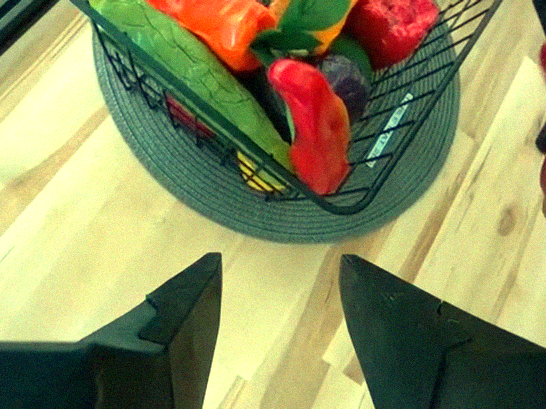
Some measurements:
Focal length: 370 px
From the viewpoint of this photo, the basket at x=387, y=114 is 37.6 centimeters away.
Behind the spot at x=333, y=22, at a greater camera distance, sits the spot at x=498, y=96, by 21.9 centimeters.
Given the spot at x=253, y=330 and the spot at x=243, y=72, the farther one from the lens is the spot at x=253, y=330.
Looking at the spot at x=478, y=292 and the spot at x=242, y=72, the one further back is the spot at x=478, y=292.
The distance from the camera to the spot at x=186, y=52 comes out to 22.2 centimeters.
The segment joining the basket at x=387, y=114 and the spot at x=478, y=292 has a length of 19.8 centimeters.
